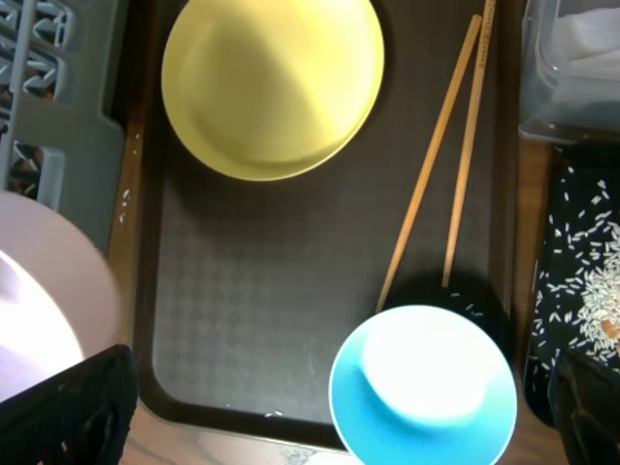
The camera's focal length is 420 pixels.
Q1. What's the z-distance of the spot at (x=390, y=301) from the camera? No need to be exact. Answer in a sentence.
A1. The spot at (x=390, y=301) sits 32 centimetres from the camera.

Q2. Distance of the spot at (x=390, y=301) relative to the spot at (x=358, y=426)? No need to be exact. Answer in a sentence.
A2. The direct distance between the spot at (x=358, y=426) and the spot at (x=390, y=301) works out to 9 centimetres.

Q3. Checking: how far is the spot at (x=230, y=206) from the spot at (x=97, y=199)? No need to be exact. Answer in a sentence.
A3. The Euclidean distance from the spot at (x=230, y=206) to the spot at (x=97, y=199) measures 12 centimetres.

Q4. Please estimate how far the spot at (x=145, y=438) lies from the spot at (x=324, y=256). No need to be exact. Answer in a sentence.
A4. A straight line from the spot at (x=145, y=438) to the spot at (x=324, y=256) would be 22 centimetres long.

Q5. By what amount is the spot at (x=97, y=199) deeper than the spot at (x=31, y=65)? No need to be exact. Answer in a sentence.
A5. The offset in depth of the spot at (x=97, y=199) relative to the spot at (x=31, y=65) is 6 centimetres.

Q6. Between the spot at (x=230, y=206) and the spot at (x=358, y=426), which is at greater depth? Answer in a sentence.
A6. Checking the spot at (x=230, y=206) against the spot at (x=358, y=426), the farther from the camera turns out to be the spot at (x=230, y=206).

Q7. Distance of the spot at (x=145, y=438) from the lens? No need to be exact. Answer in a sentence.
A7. Measured from the camera, the spot at (x=145, y=438) is 37 centimetres away.

